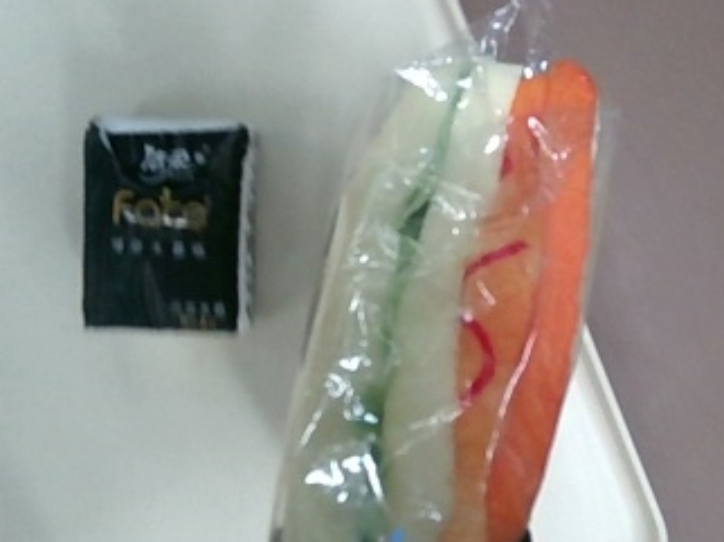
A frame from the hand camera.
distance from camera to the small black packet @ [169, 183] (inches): 11.4
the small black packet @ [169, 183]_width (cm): 5.4
